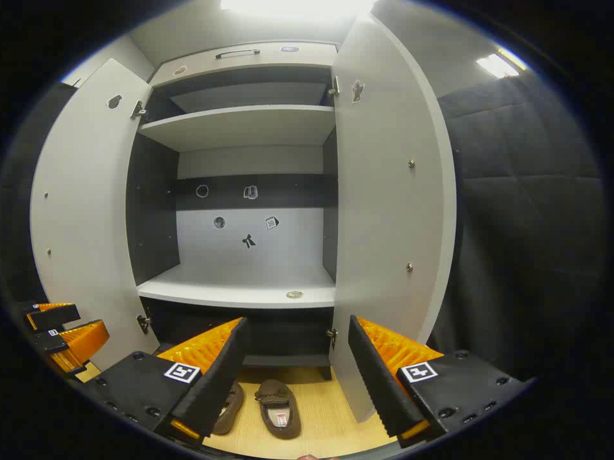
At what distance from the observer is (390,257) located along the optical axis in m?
0.186

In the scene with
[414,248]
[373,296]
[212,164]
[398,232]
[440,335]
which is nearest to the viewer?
[414,248]

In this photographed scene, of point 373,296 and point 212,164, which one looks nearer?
point 373,296

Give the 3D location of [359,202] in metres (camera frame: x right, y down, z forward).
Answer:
(0.070, -0.042, 0.267)

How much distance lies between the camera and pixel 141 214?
15.49 inches

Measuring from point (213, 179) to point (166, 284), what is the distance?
1.315ft

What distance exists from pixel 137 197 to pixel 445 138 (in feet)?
1.911

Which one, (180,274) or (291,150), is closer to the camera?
(180,274)

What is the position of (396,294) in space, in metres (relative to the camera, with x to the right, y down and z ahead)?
(0.085, 0.069, 0.170)

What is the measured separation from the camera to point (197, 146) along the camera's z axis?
0.543m

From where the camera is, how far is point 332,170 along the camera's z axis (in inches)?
19.82

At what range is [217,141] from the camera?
52.9 centimetres

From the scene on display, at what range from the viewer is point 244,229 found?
0.630 metres

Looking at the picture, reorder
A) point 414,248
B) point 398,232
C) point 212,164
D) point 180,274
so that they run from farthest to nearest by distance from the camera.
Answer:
point 212,164 → point 180,274 → point 398,232 → point 414,248

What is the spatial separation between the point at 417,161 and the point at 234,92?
0.609 m

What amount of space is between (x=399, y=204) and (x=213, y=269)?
1.828ft

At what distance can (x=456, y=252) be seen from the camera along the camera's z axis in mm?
735

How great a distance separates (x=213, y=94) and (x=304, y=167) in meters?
0.419

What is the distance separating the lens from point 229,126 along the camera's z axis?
432 millimetres

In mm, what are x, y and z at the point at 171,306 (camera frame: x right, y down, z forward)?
(-412, 262, 478)

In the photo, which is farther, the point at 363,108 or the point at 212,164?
the point at 212,164

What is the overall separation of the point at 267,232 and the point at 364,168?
17.93 inches

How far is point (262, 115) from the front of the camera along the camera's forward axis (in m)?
0.397
